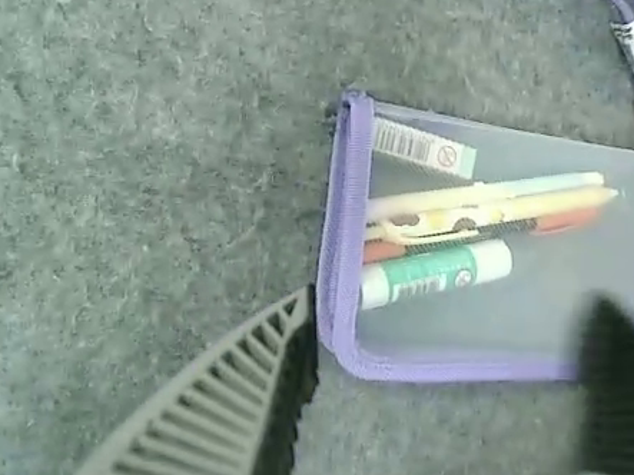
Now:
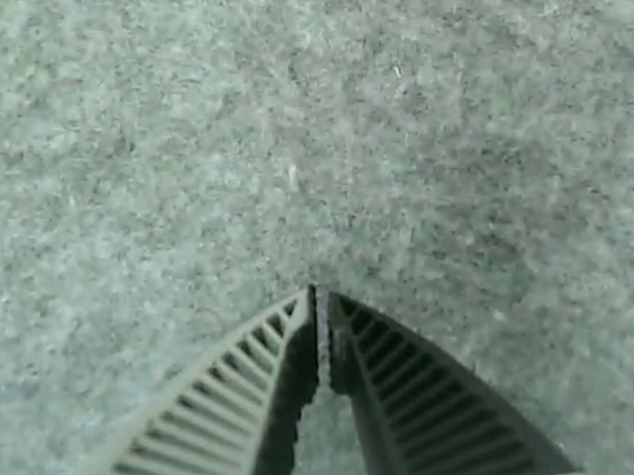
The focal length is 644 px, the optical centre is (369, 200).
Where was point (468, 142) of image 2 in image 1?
[138, 140]
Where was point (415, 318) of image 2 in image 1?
[95, 249]
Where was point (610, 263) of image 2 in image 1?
[223, 218]
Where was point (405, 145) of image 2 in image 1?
[96, 140]
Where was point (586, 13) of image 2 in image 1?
[226, 58]
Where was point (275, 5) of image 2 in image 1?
[3, 38]
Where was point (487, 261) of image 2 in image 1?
[145, 216]
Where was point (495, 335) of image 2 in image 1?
[145, 259]
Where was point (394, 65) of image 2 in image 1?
[90, 86]
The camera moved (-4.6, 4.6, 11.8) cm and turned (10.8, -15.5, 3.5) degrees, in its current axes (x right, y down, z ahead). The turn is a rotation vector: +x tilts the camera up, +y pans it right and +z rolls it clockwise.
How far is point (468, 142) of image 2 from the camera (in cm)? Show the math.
Match in image 1: (138, 140)
Lens distortion: small
Without the rotation = (138, 140) rotated by (-10.8, 15.5, -3.5) degrees = (322, 271)
Parallax in x = 322 − 468 = -146 px
Pixels from centre = 322 − 369 = -47 px
Depth = (focal length × move right − pixels from centre × move ahead) / parallax = (644 × (-4.6) − (-47) × 11.8) / (-146) = (-2962.4 − (-554.6)) / (-146) = -2407.8 / (-146) = 16.5 cm
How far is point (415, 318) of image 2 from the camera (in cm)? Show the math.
Match in image 1: (95, 249)
Lens distortion: small
Without the rotation = (95, 249) rotated by (-10.8, 15.5, -3.5) degrees = (285, 378)
Parallax in x = 285 − 415 = -130 px
Pixels from centre = 285 − 369 = -84 px
Depth = (focal length × move right − pixels from centre × move ahead) / parallax = (644 × (-4.6) − (-84) × 11.8) / (-130) = (-2962.4 − (-991.2)) / (-130) = -1971.2 / (-130) = 15.2 cm
